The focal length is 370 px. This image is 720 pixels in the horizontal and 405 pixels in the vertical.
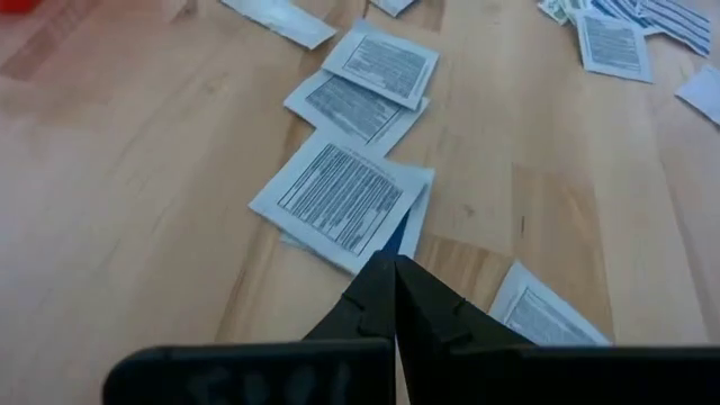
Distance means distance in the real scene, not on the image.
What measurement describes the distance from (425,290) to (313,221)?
0.07 m

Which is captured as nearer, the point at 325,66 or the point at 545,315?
the point at 545,315

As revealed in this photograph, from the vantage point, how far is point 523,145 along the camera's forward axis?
17.7 cm

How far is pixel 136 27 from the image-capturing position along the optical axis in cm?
16.5

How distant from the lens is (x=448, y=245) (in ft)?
0.47

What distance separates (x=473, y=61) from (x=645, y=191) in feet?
0.36

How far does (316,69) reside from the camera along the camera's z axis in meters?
0.17

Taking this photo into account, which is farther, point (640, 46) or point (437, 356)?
point (640, 46)

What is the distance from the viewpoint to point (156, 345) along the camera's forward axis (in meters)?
0.11

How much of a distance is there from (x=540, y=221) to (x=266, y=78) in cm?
13.8

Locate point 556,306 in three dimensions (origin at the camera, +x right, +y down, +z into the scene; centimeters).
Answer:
(7.4, 3.9, 13.9)

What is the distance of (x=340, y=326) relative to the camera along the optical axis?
0.208 feet

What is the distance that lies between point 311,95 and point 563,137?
12.8 cm

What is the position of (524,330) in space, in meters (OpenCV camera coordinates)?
(0.059, 0.045, 0.131)

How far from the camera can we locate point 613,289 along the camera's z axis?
5.83 inches

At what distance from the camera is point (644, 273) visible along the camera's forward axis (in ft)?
0.51

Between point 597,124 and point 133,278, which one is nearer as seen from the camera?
point 133,278

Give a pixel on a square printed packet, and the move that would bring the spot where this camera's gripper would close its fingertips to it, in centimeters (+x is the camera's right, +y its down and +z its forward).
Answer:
(343,197), offset (-1.8, -2.2, 3.3)
